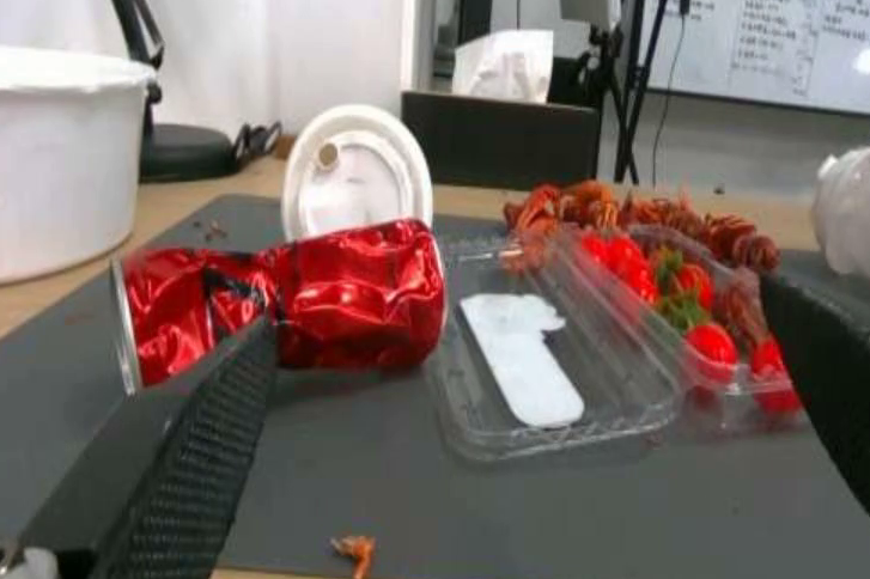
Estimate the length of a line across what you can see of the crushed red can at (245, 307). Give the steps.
True size ≈ 12.7 cm
Edge pixels: (119, 319), (443, 290)
Size in pixels = √((443 - 119)² + (319 - 290)²) = 325 px
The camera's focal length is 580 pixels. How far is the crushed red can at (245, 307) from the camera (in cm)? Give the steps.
Distance from the camera = focal length × true size / size in pixels = 580 × 12.7 / 325 = 22.7 cm
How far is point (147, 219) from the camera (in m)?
0.459
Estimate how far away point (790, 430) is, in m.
0.264
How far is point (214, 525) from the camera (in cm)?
8.9
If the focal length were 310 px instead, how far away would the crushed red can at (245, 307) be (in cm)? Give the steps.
Distance from the camera = focal length × true size / size in pixels = 310 × 12.7 / 325 = 12.1 cm
